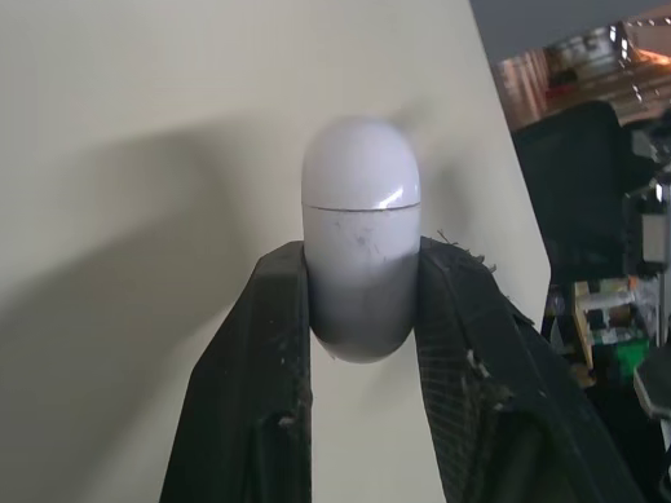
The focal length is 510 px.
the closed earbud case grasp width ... 0.019 m
